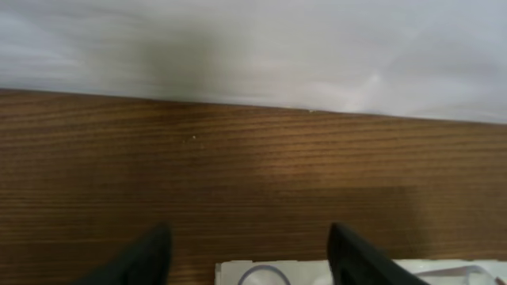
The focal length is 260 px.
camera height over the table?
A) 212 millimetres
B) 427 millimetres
A
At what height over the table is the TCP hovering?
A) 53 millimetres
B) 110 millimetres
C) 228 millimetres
B
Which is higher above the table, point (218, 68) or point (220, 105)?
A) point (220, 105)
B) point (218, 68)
B
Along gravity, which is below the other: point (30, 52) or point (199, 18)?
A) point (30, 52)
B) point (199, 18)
A
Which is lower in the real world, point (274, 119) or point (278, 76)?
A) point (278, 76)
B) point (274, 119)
B
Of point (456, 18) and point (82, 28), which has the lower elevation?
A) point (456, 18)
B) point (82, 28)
B
